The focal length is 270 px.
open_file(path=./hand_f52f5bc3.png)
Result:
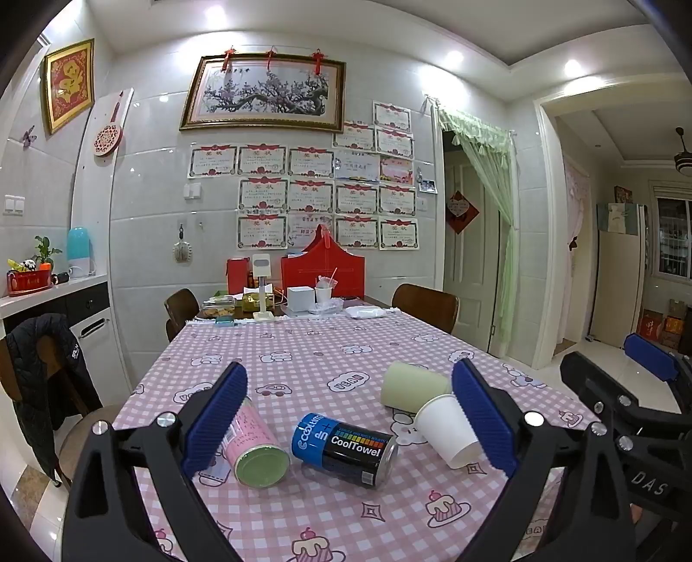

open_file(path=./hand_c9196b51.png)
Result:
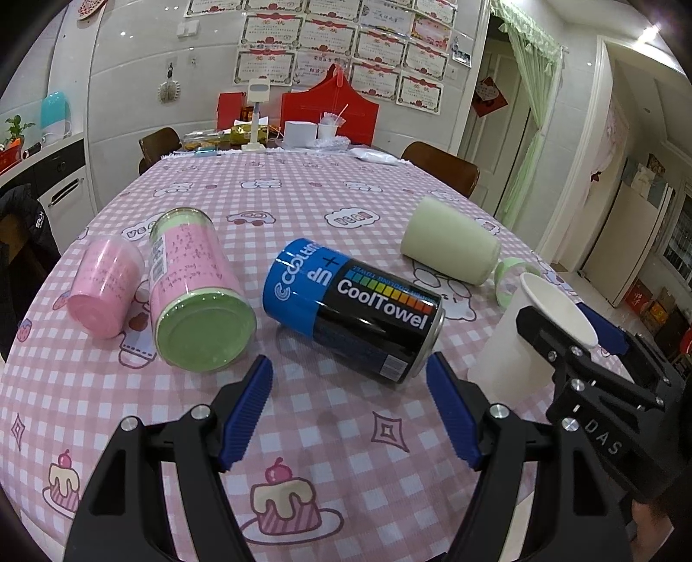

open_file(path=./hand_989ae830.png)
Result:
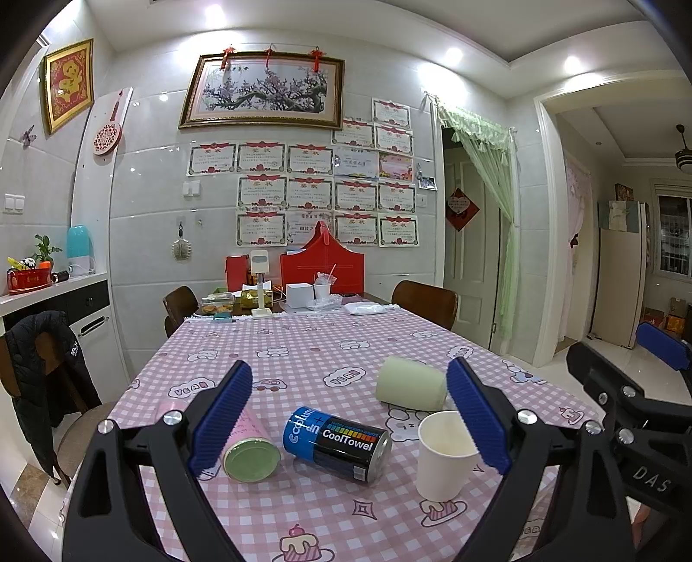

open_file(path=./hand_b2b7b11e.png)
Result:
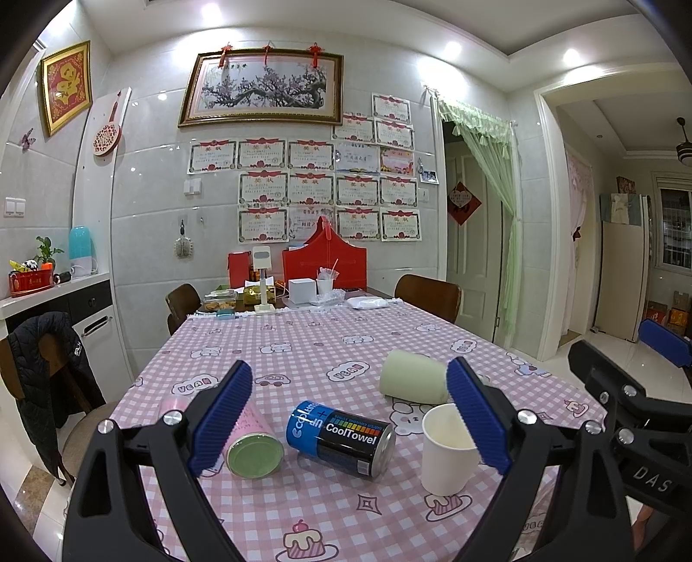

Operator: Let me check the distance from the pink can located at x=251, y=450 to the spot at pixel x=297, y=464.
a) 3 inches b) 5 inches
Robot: a
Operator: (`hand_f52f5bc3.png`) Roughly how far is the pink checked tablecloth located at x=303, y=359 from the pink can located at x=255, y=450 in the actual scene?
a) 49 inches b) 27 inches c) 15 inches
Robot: c
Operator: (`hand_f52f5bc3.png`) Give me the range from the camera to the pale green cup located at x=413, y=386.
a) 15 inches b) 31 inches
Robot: a
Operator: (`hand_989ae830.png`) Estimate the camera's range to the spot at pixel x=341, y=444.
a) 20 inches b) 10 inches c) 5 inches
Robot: b
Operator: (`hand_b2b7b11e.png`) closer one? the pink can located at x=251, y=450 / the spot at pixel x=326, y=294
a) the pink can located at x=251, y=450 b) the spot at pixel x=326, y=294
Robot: a
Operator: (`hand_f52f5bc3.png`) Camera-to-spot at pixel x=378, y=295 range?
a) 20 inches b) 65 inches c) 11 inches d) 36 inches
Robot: b
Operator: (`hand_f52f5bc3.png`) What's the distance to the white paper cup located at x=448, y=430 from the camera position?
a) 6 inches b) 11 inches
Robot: b
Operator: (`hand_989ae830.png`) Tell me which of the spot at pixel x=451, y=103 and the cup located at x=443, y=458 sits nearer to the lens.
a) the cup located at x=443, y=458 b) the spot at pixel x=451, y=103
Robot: a
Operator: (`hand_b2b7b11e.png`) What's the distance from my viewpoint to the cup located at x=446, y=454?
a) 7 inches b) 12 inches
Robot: a
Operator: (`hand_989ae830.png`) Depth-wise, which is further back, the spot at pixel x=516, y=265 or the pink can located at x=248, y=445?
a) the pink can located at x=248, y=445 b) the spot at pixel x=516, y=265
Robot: b
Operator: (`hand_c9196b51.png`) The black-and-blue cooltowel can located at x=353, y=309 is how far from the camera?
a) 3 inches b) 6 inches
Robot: b
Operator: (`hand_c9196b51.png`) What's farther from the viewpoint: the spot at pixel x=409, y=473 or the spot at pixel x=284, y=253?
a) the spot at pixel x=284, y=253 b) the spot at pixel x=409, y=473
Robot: a
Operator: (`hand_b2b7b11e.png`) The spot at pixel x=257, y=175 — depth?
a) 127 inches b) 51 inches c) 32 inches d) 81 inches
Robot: b
